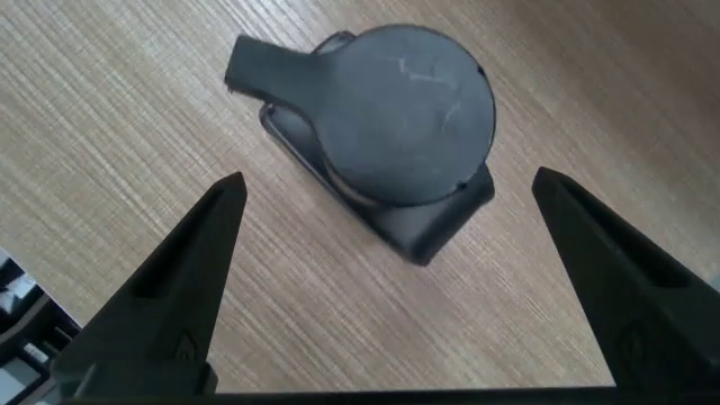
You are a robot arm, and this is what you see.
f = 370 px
### Where along the depth axis is the spot at pixel (295,341), counting from the camera? No need to be exact.
8 inches

### Where along the depth axis is the spot at pixel (676,105), counting from the camera? No need to be exact.
9 inches

### Where along the depth axis is the spot at pixel (532,378), counting from the camera? No need to be exact.
8 inches

